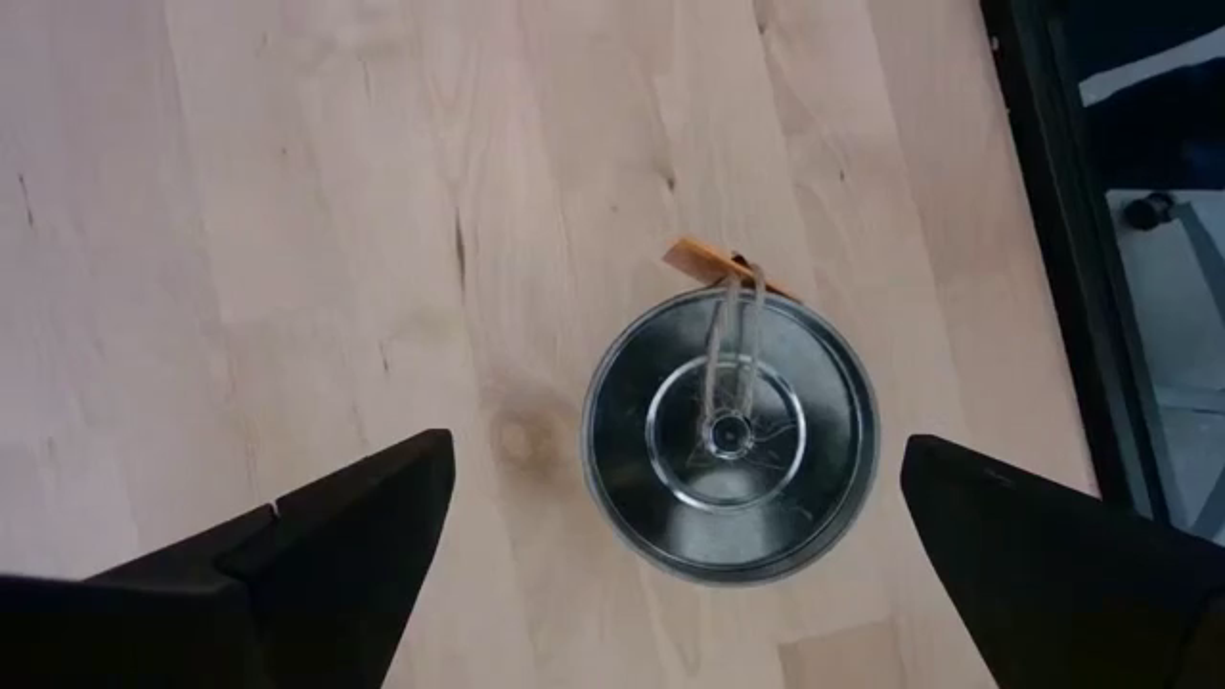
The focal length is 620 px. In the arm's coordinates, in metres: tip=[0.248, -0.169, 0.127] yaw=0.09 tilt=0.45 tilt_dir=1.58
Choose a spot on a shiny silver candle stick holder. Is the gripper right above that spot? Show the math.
Shiny silver candle stick holder: pixel (728, 431)
Going straight down, the gripper lands at: (651, 445)
Error right in the image ≈ 0.019 m
Error up in the image ≈ 0.004 m
Image right, in the arm's axes = (cos(yaw), sin(yaw)) = (cos(0.09), sin(0.09)) = (0.996, 0.090)
Image up, in the arm's axes = (-sin(yaw), cos(yaw)) = (-0.090, 0.996)
Move = error right × image right + error up × image up = 0.019 × (0.996, 0.090) + 0.004 × (-0.090, 0.996) = (0.019, 0.006) m
Target = tip + move = (0.248, -0.169) + (0.019, 0.006) = (0.267, -0.163) m
Length of the move = √(0.019² + 0.006²) = 0.01992 m
Lined up (within 0.02 m)? 0.01992 < 0.02, so yes
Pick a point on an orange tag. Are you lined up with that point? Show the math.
Orange tag: pixel (699, 259)
Going straight down, the gripper lands at: (651, 445)
Error right in the image ≈ 0.015 m
Error up in the image ≈ 0.050 m
Image right, in the arm's axes = (cos(yaw), sin(yaw)) = (cos(0.09), sin(0.09)) = (0.996, 0.090)
Image up, in the arm's axes = (-sin(yaw), cos(yaw)) = (-0.090, 0.996)
Move = error right × image right + error up × image up = 0.015 × (0.996, 0.090) + 0.050 × (-0.090, 0.996) = (0.010, 0.051) m
Target = tip + move = (0.248, -0.169) + (0.010, 0.051) = (0.258, -0.118) m
Length of the move = √(0.010² + 0.051²) = 0.052 m
Lined up (within 0.02 m)? 0.052 ≥ 0.02, so no
